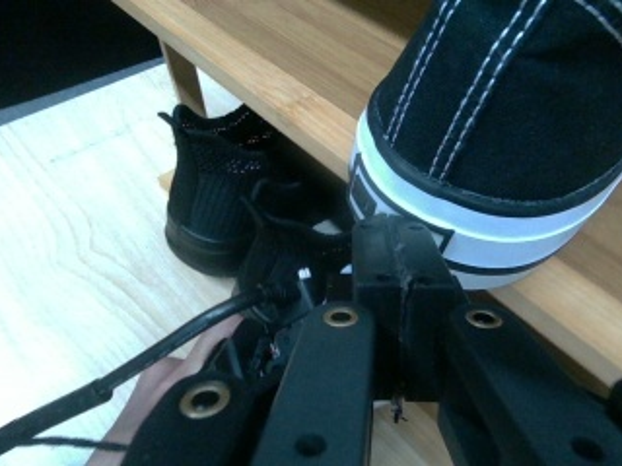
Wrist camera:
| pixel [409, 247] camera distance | 9.2 centimetres |
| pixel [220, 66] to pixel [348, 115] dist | 6.2 centimetres |
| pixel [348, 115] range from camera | 16.3 centimetres |
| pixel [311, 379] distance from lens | 6.0 centimetres |
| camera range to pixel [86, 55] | 53.5 centimetres |
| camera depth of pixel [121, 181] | 39.8 centimetres |
